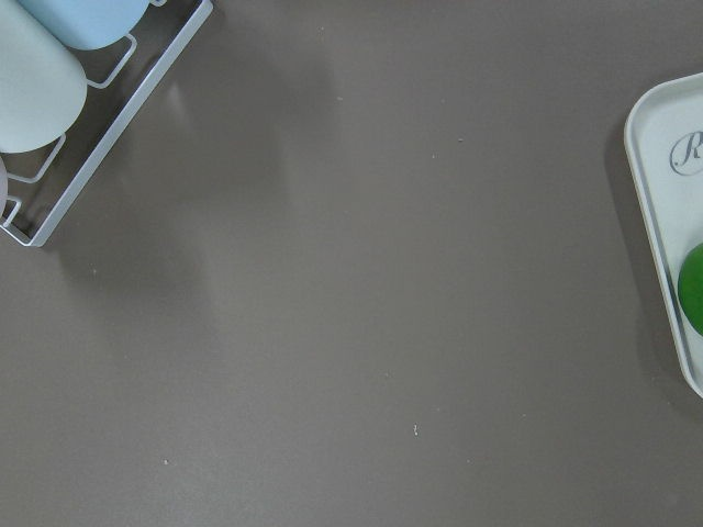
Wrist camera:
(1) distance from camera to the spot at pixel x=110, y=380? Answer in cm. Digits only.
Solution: 38.6
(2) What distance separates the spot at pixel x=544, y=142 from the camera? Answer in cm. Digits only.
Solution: 35.3
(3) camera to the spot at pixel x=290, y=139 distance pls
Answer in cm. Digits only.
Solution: 37.0
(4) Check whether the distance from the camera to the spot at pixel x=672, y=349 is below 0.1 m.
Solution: nope
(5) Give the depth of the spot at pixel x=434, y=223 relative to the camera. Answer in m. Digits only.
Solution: 0.361
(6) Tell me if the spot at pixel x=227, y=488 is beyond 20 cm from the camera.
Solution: yep
